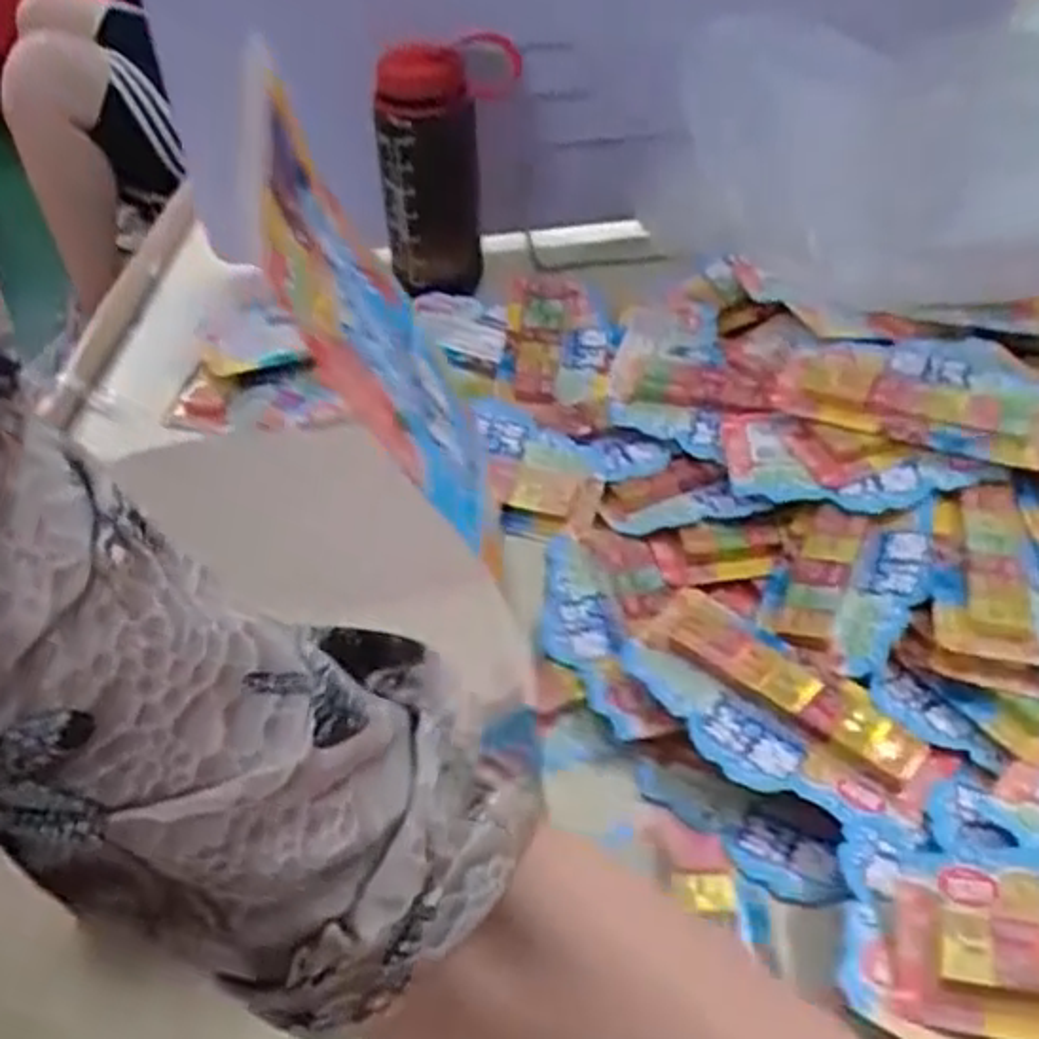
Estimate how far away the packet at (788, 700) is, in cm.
47.0
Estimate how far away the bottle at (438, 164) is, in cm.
71.9
